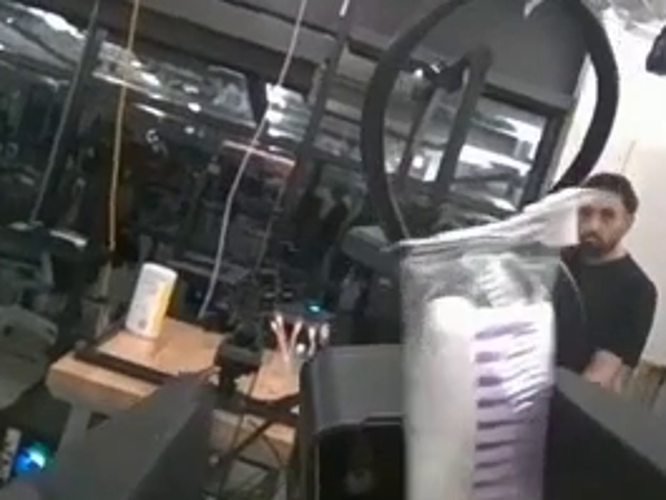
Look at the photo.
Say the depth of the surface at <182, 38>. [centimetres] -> 462.1 centimetres
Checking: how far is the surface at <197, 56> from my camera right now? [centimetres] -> 463.7 centimetres
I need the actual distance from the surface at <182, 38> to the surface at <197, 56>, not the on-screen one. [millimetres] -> 129 millimetres
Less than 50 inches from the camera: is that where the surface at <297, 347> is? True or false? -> False
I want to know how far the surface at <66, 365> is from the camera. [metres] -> 1.868 metres
